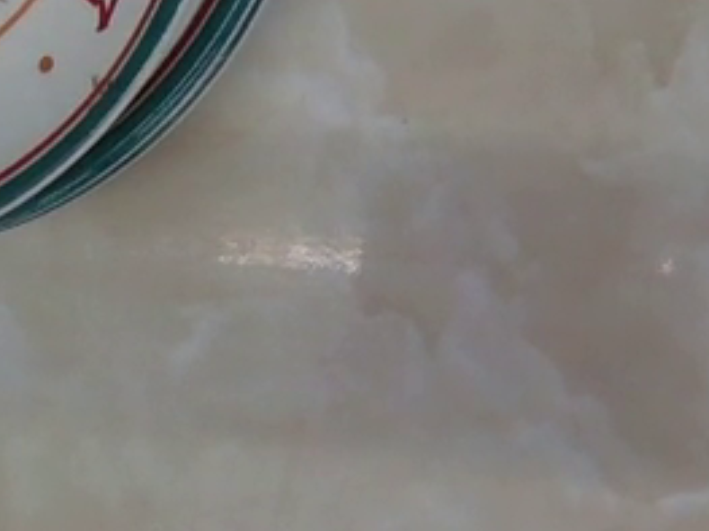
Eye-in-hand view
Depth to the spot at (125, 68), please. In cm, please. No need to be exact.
about 20 cm

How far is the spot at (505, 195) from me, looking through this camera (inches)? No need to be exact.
about 9 in

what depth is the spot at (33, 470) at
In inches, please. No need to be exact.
about 10 in

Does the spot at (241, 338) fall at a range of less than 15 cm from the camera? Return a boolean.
false

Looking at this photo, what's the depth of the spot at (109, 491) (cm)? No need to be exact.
about 26 cm

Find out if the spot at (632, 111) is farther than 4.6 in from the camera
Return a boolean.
true

